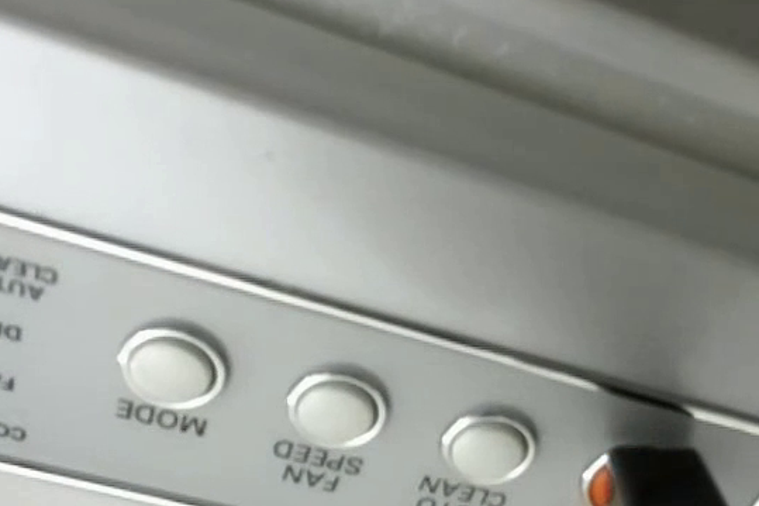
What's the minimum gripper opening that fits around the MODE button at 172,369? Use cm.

1.6 cm

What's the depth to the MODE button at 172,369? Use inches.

6.1 in

